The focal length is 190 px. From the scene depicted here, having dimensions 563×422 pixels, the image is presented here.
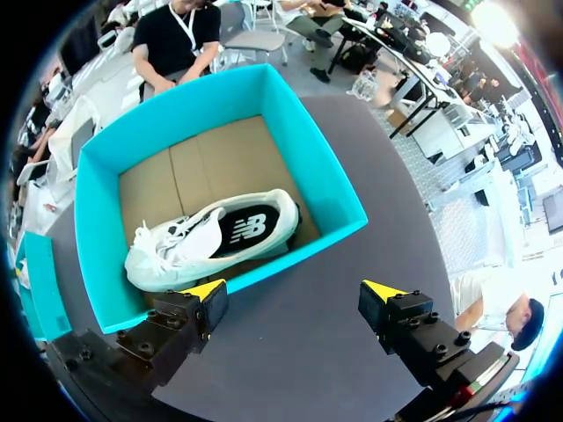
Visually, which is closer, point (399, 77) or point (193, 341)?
point (193, 341)

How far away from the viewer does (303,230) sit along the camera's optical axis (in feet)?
1.053

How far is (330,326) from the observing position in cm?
29.4

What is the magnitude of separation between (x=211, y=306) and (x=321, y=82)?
6.785 feet

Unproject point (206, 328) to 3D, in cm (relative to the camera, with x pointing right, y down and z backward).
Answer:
(-4.6, 5.8, -7.5)

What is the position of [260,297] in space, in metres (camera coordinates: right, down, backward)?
(-0.056, 0.135, -0.284)

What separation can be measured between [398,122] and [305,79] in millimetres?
1040

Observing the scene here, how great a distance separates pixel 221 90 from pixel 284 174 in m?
0.197

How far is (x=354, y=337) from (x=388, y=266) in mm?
162

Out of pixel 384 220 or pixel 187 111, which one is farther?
pixel 384 220

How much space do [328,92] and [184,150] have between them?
171.1 centimetres

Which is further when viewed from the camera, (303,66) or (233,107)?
(303,66)

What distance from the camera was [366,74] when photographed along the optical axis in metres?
1.347

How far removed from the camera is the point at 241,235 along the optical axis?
0.258 meters

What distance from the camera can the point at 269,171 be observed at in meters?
0.333

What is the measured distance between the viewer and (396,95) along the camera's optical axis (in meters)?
1.546

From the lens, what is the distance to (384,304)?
75mm

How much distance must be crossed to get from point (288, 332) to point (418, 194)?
0.452 meters

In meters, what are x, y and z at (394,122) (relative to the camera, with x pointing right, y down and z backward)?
(1.028, -0.965, -1.527)

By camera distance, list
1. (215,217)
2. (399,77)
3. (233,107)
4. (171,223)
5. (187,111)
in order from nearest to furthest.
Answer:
(215,217), (171,223), (187,111), (233,107), (399,77)

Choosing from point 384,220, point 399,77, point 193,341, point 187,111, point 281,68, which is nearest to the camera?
point 193,341

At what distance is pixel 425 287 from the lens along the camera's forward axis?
35.6 cm

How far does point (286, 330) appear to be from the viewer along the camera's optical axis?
279 mm
